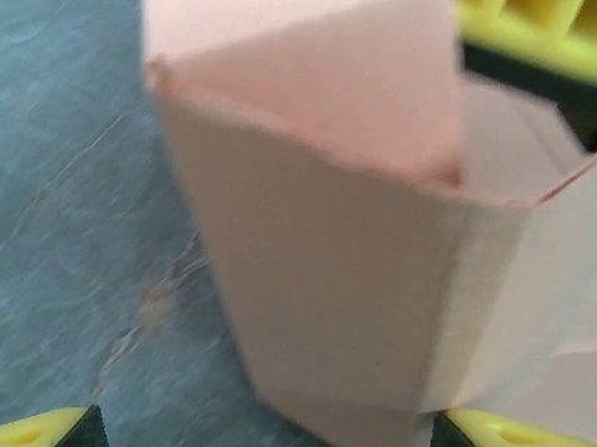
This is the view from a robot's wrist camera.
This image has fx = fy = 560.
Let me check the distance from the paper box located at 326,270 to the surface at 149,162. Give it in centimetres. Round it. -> 13
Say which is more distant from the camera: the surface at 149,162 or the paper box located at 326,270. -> surface at 149,162
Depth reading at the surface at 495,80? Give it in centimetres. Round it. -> 10
